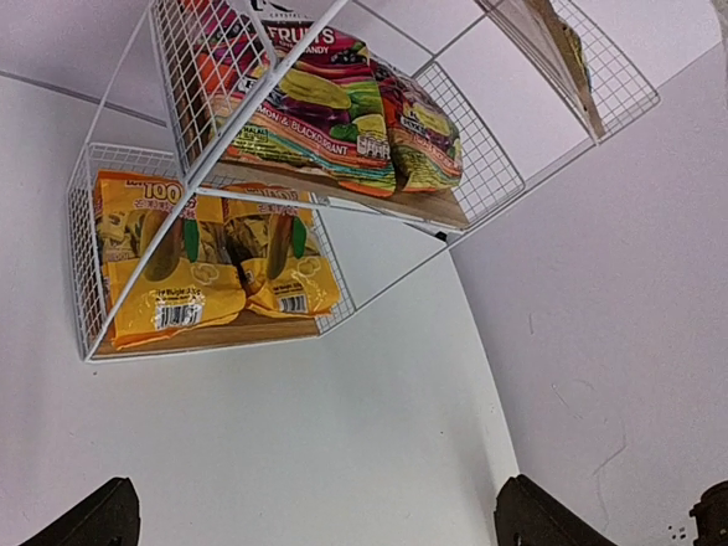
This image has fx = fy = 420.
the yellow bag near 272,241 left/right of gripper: left
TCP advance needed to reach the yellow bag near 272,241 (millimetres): 372
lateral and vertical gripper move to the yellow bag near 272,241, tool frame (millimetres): left by 51, then down by 58
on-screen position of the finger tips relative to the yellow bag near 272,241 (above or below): below
